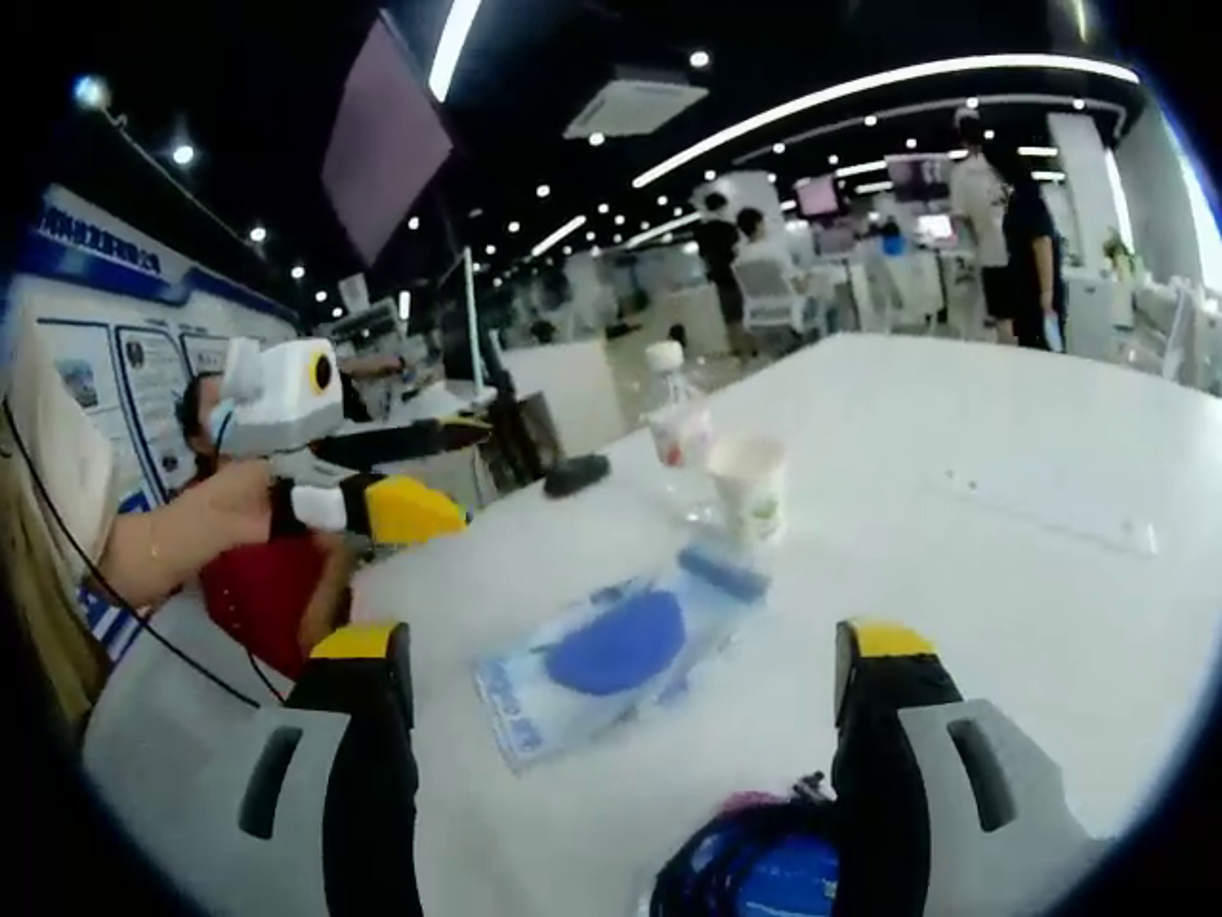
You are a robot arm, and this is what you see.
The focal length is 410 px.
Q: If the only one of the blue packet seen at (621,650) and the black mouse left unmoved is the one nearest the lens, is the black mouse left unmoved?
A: No.
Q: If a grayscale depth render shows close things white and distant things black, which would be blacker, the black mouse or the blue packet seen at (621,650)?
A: The black mouse.
